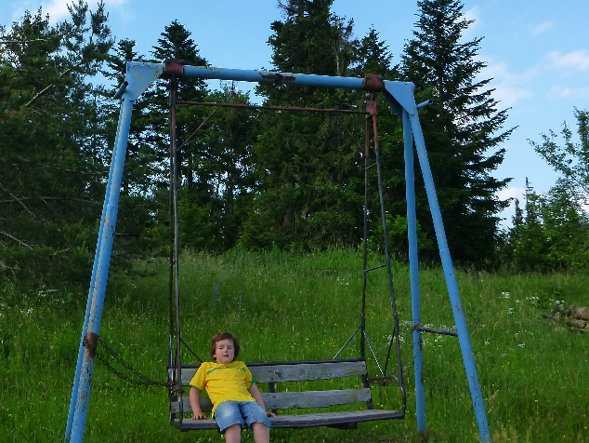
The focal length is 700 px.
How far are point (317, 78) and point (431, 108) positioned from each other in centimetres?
2300

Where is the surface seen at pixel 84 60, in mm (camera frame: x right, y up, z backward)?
(-3337, 2540, -10930)

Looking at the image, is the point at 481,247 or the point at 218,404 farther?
the point at 481,247

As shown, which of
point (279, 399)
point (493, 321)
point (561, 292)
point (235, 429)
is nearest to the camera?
point (235, 429)

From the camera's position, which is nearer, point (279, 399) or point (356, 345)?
point (279, 399)

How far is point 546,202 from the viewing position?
16.2 metres

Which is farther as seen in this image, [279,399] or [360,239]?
[360,239]

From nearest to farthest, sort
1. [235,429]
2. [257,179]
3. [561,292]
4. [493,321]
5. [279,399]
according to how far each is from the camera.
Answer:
[235,429] < [279,399] < [493,321] < [561,292] < [257,179]

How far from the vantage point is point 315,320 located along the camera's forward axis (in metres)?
10.2

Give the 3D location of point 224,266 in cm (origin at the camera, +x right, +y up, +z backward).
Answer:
(-147, -94, -1453)

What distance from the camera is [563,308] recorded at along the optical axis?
35.6 feet

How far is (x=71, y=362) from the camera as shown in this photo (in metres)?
6.89

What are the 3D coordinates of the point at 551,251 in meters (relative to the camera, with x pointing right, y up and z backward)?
(5.71, -0.68, -15.93)

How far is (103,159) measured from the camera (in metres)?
10.9

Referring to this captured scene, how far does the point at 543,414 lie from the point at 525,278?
10311mm

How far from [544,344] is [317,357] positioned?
2.79 meters

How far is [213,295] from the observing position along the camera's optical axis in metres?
10.7

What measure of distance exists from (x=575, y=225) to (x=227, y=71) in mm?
12329

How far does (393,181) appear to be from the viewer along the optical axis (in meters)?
21.4

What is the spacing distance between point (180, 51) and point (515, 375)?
89.3 feet

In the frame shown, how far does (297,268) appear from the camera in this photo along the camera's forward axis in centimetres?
1533

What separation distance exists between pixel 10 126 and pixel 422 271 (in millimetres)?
9921

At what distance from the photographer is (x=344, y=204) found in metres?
23.4
